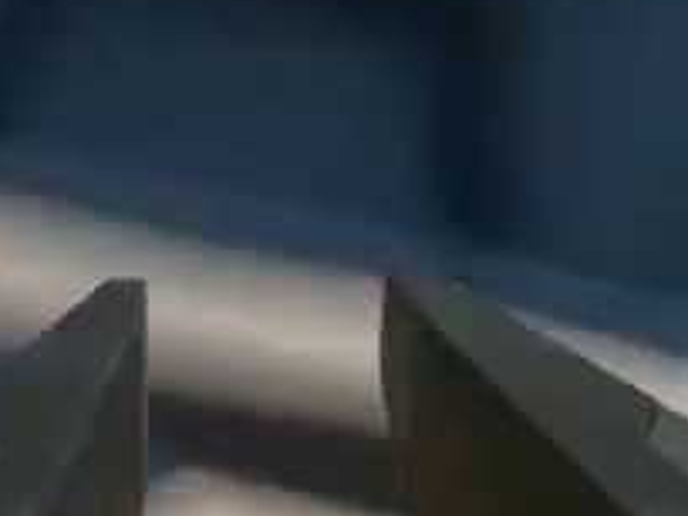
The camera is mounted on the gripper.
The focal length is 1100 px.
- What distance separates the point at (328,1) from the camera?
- It's 544 mm away.
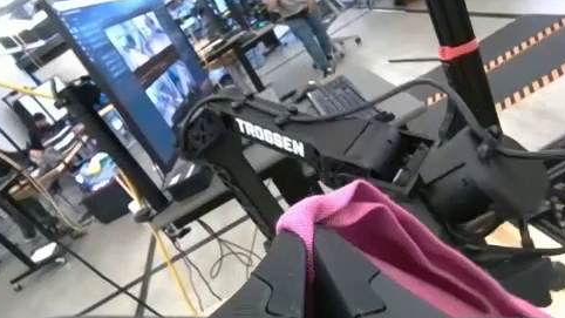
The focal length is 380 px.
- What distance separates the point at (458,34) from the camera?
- It's 511 mm away.
